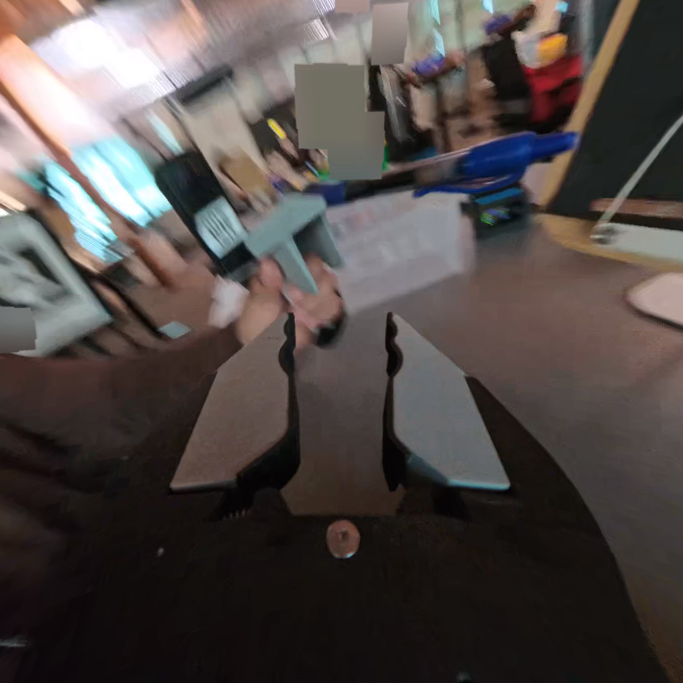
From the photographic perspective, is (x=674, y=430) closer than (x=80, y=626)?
No

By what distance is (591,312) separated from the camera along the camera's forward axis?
25.7 cm

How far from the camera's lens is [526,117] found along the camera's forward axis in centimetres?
193.7

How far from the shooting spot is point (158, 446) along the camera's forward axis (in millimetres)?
69

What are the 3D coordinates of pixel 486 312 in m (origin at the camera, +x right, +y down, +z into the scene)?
(0.156, -0.031, 0.308)

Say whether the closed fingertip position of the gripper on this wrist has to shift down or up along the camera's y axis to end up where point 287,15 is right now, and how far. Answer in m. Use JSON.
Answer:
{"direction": "up", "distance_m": 4.834}

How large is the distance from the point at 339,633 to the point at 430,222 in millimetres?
368

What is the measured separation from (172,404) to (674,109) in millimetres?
495

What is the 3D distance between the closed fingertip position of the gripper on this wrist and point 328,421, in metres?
0.15

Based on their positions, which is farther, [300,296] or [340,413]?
[340,413]

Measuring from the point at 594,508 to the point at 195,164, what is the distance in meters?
0.36

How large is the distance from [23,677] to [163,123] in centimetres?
584.9

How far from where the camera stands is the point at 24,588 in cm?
25.3

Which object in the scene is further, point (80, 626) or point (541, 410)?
point (541, 410)

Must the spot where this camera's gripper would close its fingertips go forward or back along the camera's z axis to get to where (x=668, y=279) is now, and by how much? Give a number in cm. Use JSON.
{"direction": "forward", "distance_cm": 9.6}

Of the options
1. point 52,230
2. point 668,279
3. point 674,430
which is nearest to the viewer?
point 674,430

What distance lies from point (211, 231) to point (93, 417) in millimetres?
276

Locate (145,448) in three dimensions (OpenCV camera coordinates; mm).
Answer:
(-47, 26, 69)

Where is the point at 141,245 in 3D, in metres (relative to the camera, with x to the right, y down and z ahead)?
(-3.043, -1.461, 4.366)

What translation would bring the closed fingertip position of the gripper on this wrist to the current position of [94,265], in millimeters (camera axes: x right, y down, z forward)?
(-2811, -853, 3103)

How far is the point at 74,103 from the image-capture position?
146.06 inches

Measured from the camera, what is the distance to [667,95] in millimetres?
168

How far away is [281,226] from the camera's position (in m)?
0.17

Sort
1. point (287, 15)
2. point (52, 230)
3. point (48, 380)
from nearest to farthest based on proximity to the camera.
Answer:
point (48, 380), point (52, 230), point (287, 15)

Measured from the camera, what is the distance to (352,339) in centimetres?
36.3

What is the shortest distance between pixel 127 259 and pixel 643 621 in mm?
5261

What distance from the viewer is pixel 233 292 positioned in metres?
0.65
